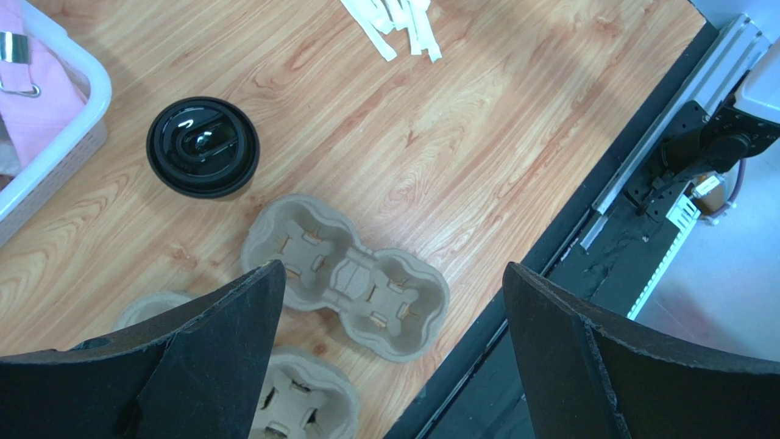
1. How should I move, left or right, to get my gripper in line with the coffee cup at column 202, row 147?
Left.
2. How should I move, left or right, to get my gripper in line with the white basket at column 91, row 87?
Left.
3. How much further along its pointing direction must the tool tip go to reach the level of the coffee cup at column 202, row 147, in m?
0.173 m.
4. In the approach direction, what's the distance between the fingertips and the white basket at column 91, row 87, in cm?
19.7 cm.
